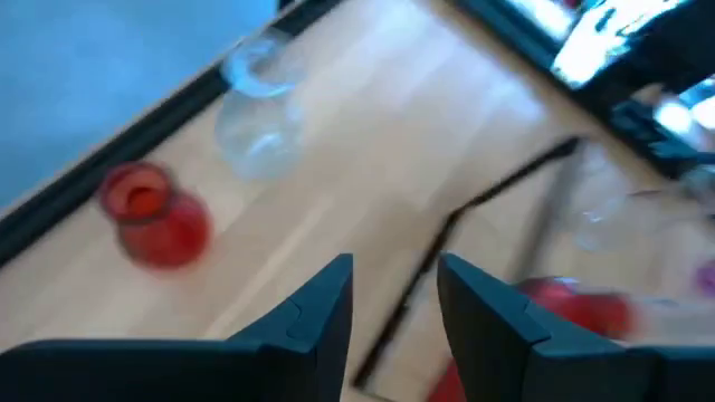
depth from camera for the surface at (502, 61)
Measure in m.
Depth: 0.517 m.
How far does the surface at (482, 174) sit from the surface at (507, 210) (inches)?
~2.0 in
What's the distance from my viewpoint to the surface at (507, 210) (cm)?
42.7 cm.
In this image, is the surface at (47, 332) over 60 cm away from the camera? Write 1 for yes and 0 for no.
0
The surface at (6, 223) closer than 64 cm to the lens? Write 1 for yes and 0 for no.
1
